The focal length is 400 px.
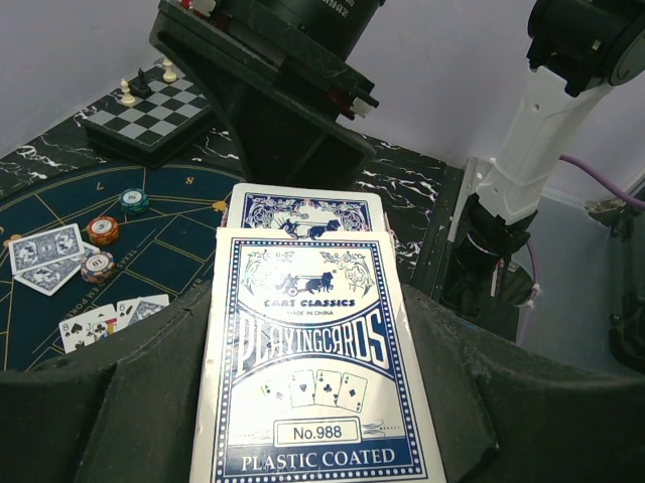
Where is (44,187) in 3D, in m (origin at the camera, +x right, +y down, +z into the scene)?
(-0.430, -0.091, 0.620)

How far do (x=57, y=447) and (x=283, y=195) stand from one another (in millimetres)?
119

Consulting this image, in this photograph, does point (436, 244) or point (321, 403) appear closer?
point (321, 403)

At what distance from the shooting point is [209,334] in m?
0.120

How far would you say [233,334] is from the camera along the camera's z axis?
12.1 cm

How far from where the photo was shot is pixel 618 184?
75.0cm

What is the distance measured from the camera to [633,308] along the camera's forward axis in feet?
1.770

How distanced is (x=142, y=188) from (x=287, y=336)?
0.604 meters

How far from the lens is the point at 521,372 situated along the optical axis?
0.070 m

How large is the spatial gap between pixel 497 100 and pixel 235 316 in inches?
29.94

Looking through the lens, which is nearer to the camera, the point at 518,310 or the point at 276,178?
the point at 276,178

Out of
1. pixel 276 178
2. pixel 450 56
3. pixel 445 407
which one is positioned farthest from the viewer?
pixel 450 56

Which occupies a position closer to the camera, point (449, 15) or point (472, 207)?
point (472, 207)

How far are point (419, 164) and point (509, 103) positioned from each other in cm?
19.3

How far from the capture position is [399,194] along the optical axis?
72.6cm

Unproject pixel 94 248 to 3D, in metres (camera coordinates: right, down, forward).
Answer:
(-0.311, 0.005, 0.552)

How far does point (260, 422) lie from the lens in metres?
0.106

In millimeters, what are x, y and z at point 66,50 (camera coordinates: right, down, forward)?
(-452, -352, 707)

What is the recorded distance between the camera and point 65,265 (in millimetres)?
529

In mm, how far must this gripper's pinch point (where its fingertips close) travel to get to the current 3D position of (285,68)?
98

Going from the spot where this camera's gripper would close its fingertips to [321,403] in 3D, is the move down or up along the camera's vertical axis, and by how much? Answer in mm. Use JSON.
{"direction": "down", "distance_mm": 26}

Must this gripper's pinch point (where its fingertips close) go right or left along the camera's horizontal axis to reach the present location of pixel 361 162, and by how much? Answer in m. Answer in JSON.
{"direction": "right", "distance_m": 0.023}

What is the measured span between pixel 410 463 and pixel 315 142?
12.9 centimetres

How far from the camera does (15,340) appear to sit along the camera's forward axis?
460 mm

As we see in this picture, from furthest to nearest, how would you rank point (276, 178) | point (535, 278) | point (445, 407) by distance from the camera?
1. point (535, 278)
2. point (276, 178)
3. point (445, 407)

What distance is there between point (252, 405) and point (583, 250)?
76.8 centimetres

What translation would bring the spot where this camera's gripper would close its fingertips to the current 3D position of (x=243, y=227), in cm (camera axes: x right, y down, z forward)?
(-2.6, -2.5, 0.2)
